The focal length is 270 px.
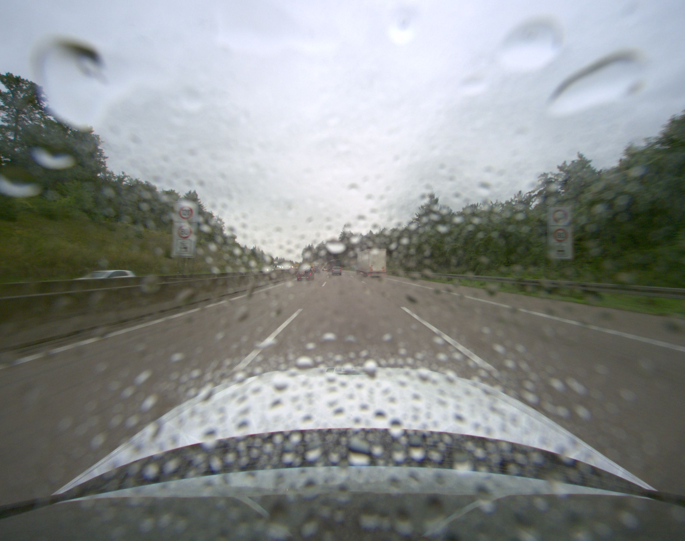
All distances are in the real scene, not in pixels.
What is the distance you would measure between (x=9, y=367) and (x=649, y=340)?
11.5 metres

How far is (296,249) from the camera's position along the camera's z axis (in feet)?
93.9

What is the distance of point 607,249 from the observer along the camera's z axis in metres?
15.3

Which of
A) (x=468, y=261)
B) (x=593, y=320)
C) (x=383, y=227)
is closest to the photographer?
(x=593, y=320)

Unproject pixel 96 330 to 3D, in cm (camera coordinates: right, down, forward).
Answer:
(-658, 157, 725)

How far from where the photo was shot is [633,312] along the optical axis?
8050 mm

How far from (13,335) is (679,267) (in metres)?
21.1

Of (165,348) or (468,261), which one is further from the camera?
(468,261)

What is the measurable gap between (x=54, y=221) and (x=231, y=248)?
135ft

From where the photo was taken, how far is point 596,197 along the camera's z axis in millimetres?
14282

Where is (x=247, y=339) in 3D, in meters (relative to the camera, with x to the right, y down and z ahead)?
(-2.10, 1.49, 5.96)

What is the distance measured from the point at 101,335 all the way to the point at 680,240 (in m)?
22.4

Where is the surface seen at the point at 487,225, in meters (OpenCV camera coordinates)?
(15.86, -4.86, 29.15)

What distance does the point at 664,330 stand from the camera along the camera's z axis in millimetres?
5941

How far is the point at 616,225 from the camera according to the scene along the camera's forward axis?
1512cm

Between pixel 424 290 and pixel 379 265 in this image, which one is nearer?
pixel 424 290

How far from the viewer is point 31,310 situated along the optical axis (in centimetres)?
577

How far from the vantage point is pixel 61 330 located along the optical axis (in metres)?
6.30

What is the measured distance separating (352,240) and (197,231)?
2480 cm

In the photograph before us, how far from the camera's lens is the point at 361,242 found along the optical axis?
36708 millimetres

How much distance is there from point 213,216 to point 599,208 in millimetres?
20789

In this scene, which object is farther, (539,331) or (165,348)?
(539,331)

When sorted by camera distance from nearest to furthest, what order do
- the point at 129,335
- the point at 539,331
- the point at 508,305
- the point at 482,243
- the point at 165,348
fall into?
the point at 165,348 < the point at 539,331 < the point at 129,335 < the point at 508,305 < the point at 482,243
